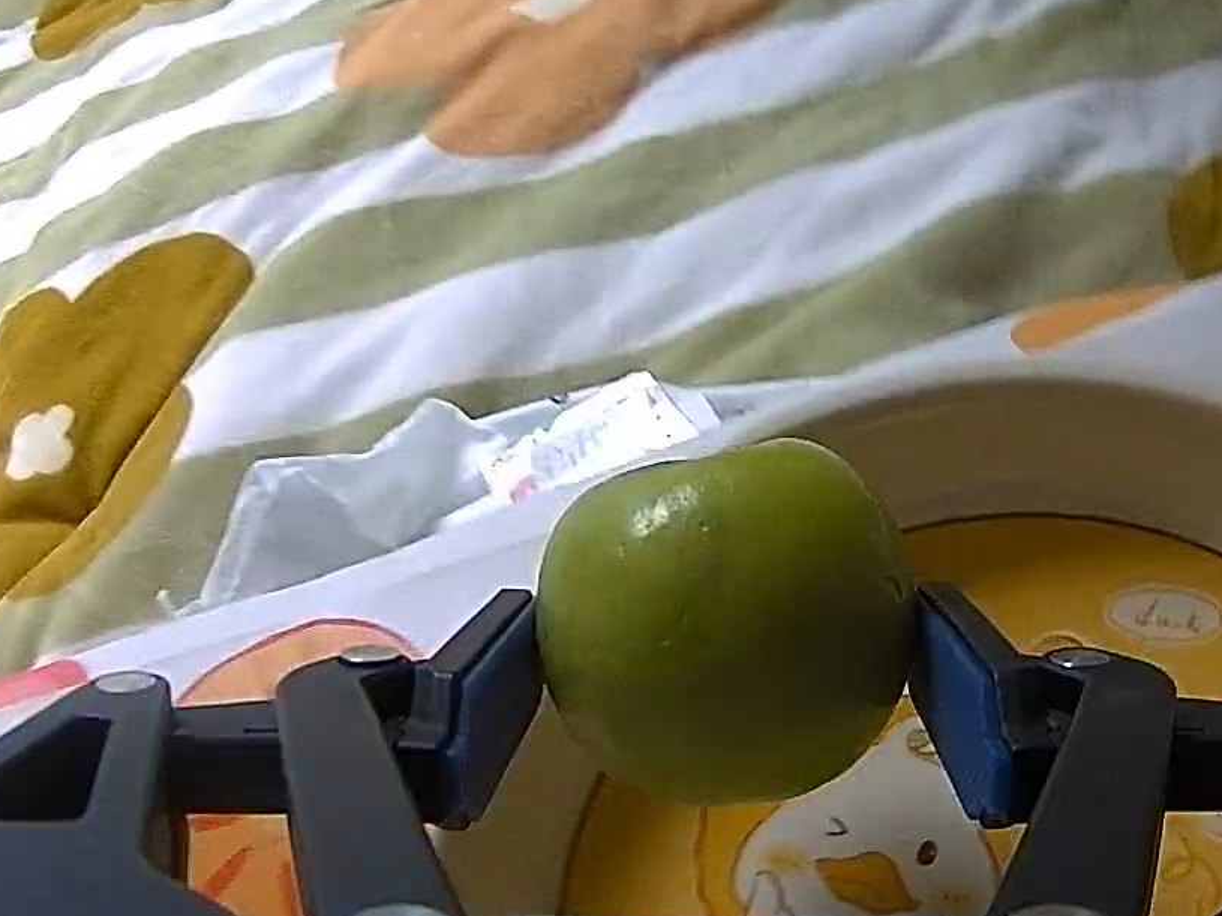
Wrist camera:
Operator: Can I get the width of the green apple at x=726, y=607?
Options: 4.6 cm | 2.4 cm
Robot: 4.6 cm
Operator: What's the z-distance of the flowered quilt at x=742, y=33 from the camera?
Options: 65.9 cm | 140.9 cm
Robot: 65.9 cm
